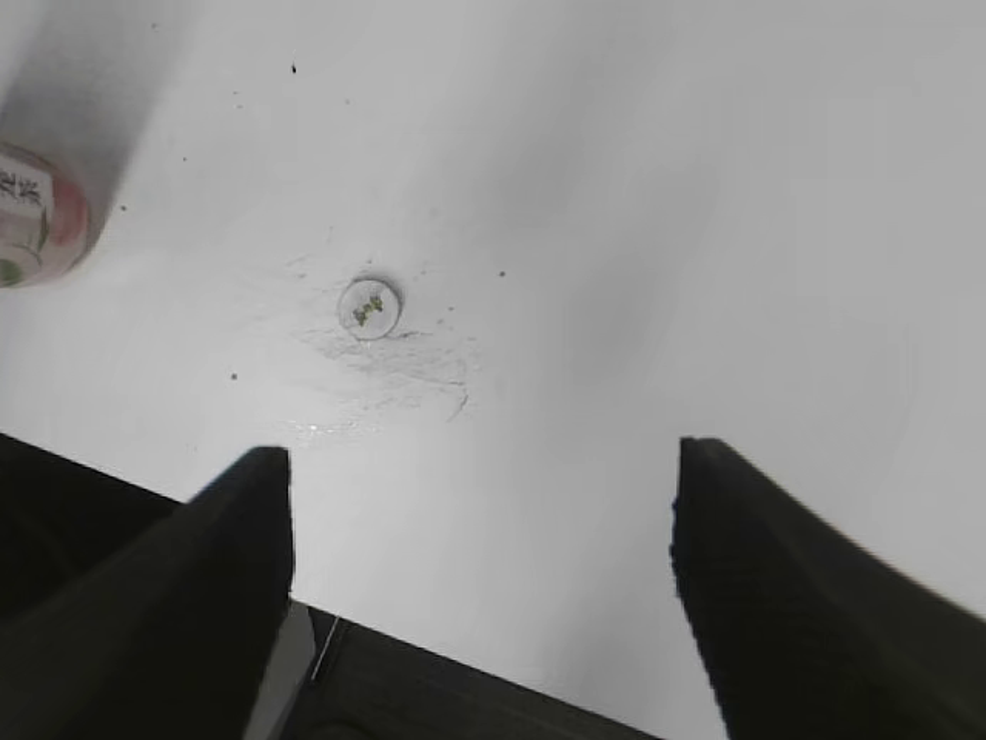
the bottle at pixel x=42, y=207 ahead of fingertips along the gripper's axis - 21.0 cm
the bottle at pixel x=42, y=207 left-right relation to gripper - left
